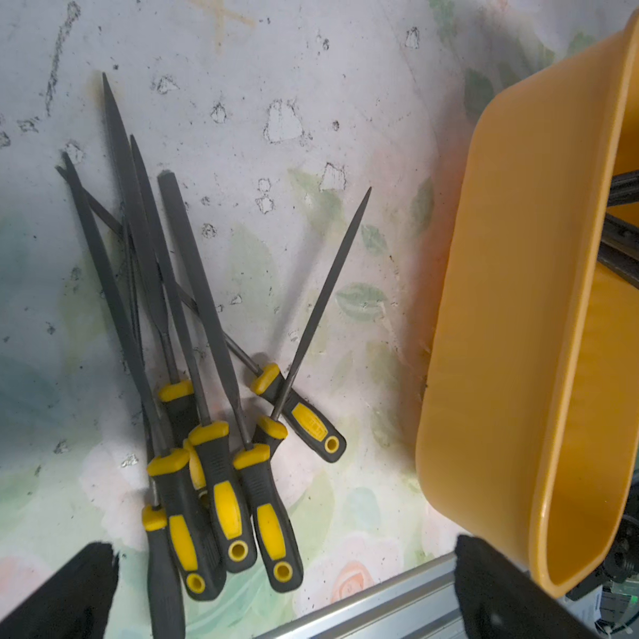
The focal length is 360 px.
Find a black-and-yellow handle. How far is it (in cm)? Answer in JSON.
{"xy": [275, 535], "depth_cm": 15.3}
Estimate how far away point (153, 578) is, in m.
0.151
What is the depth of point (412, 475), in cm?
22.7
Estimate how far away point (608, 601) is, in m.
0.347
